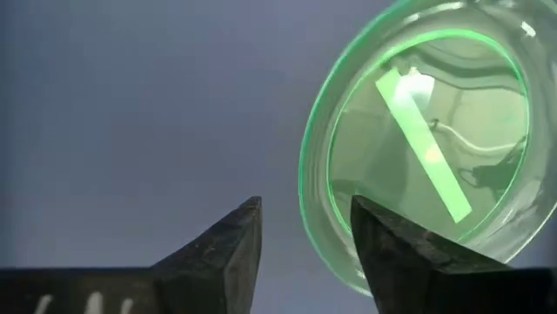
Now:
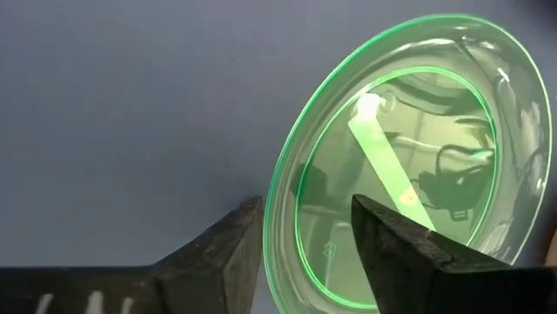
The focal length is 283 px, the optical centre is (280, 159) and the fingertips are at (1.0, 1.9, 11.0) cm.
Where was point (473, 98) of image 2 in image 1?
[503, 63]
